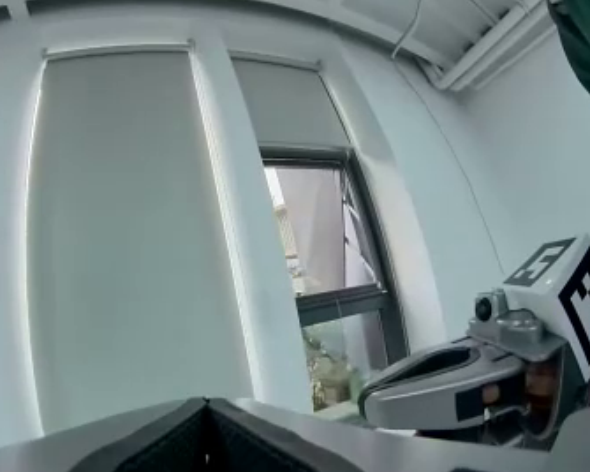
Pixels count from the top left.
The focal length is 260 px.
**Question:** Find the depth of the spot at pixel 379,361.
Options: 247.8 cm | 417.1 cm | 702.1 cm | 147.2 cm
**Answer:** 147.2 cm

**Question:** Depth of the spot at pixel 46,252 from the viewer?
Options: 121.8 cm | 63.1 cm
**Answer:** 63.1 cm

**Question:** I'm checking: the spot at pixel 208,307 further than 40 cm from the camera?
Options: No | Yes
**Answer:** Yes

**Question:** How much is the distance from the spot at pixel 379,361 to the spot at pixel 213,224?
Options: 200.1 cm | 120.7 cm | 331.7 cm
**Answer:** 120.7 cm

